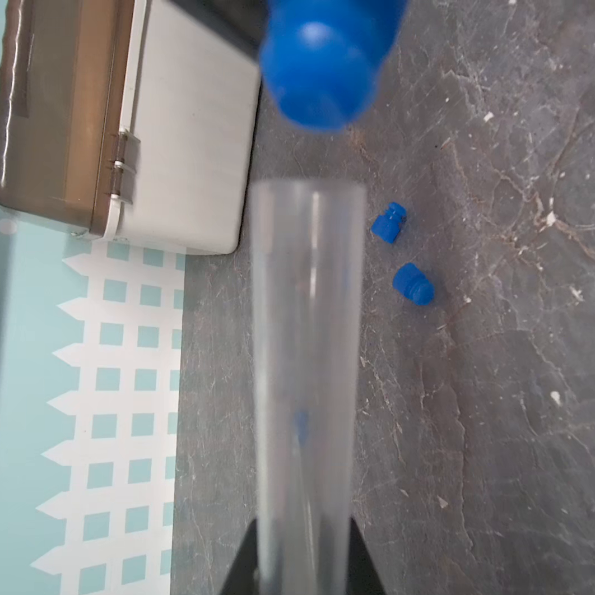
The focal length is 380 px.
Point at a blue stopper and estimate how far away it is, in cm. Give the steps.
Position in the image: (412, 283)
Edge pixels: (397, 270), (431, 301)
Size in the image = √((431 - 397)² + (301 - 270)²) = 46 px
Actual size ≈ 2.5 cm
Distance from the camera = focal length · actual size / size in the image = 380 · 2.5 / 46 = 20.7 cm
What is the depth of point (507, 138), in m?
0.183
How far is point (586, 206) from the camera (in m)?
0.153
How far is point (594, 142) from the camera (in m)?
0.153
